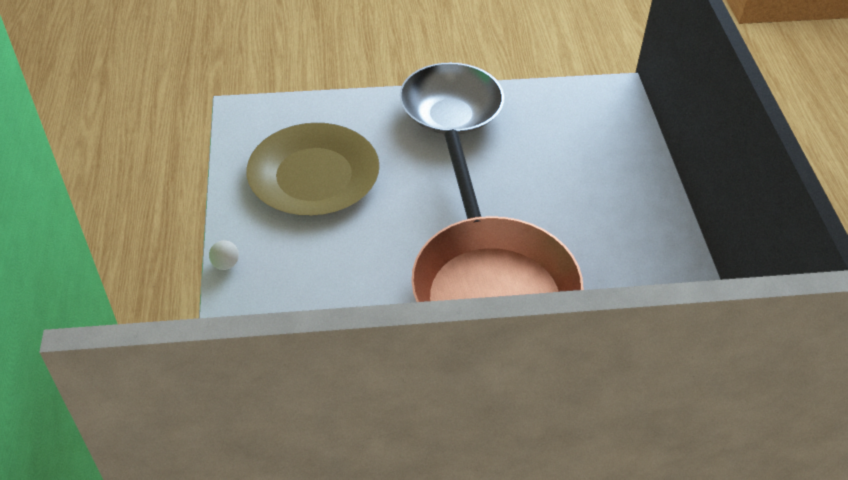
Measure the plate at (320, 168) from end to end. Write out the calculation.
Real span ≈ 20.9 cm
Opposite edges: (246, 168), (378, 168)
Apparent span = 378 - 246 = 132 px
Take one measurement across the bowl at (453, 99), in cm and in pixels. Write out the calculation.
Real span ≈ 17.4 cm
Opposite edges: (400, 99), (503, 99)
Apparent span = 503 - 400 = 103 px
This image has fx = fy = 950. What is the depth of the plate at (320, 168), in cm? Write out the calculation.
Depth = focal length * real span / apparent span = 950 * 20.9 / 132 = 150.4 cm
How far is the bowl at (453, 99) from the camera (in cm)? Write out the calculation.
Depth = focal length * real span / apparent span = 950 * 17.4 / 103 = 160.5 cm
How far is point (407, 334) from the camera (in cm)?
71.0
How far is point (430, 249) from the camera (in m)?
1.374
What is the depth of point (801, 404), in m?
0.854
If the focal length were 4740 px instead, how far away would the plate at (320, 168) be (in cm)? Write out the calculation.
Depth = focal length * real span / apparent span = 4740 * 20.9 / 132 = 750.5 cm
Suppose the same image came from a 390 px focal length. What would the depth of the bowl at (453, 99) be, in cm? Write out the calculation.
Depth = focal length * real span / apparent span = 390 * 17.4 / 103 = 65.9 cm
